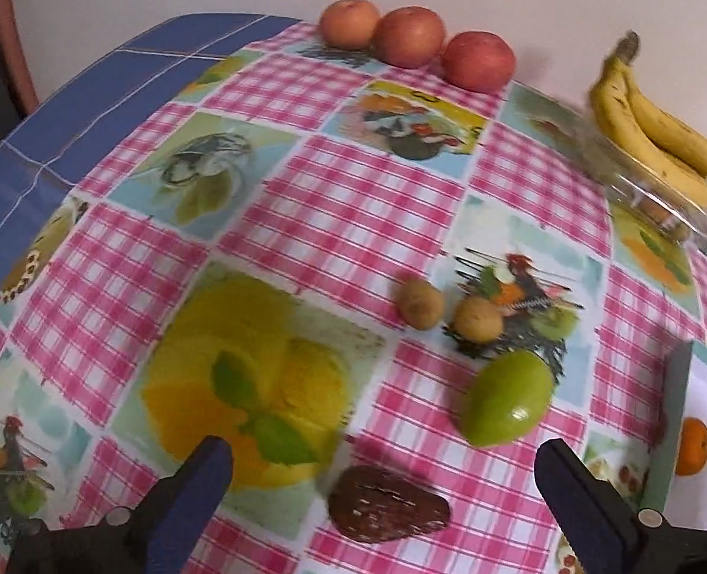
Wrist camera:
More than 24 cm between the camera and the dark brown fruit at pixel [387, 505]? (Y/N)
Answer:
N.
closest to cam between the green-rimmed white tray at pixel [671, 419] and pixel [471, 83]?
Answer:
The green-rimmed white tray at pixel [671, 419].
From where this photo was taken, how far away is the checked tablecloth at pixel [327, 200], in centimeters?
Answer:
23.6 cm.
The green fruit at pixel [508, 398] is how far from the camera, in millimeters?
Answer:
146 mm.
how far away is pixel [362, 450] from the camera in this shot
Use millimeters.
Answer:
161 mm.
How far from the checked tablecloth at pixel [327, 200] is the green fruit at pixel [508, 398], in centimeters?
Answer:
16.3 cm.
